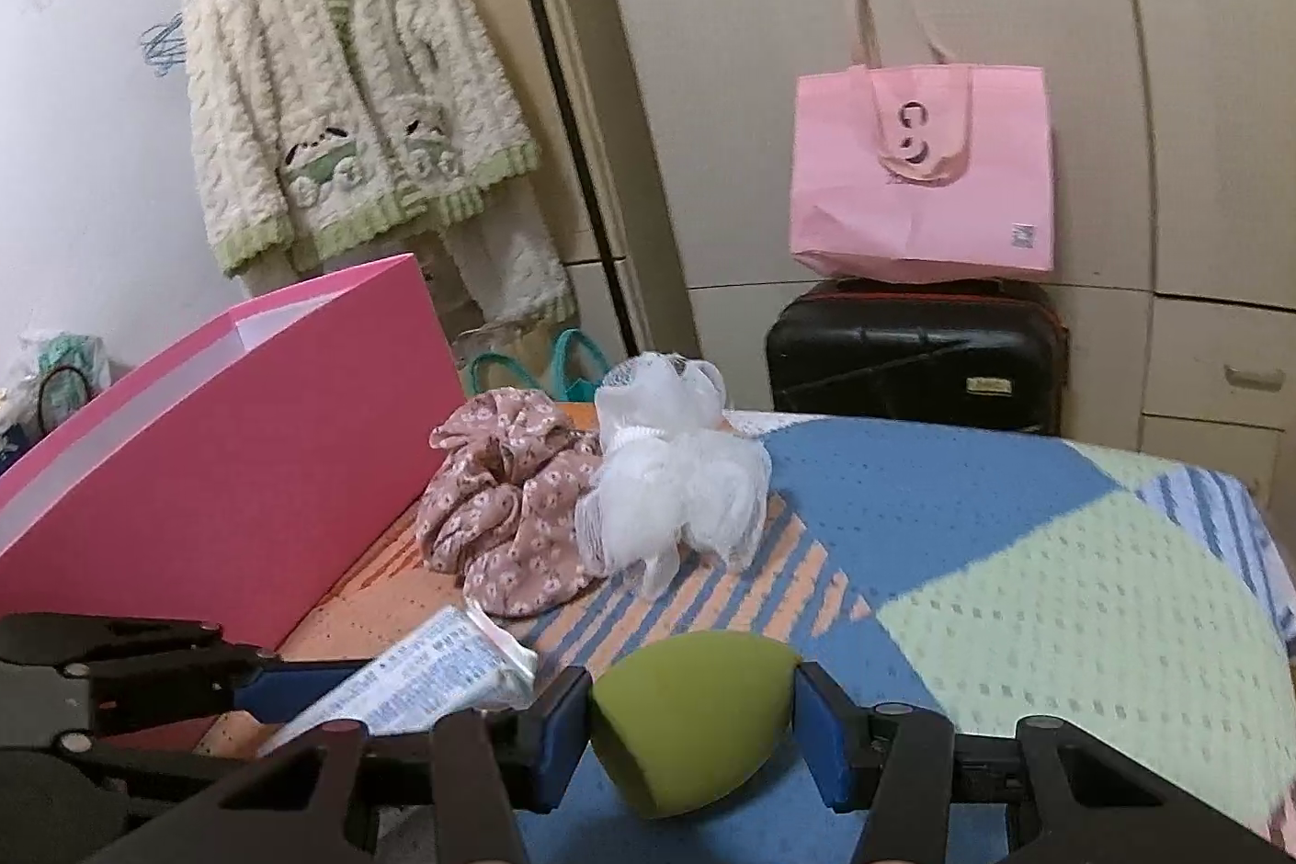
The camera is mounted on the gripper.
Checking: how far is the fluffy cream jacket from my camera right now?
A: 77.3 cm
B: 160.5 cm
A
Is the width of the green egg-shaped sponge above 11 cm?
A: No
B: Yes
A
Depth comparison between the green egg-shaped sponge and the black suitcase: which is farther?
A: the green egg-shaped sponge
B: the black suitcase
B
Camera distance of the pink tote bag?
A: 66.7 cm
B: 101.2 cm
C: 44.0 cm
A
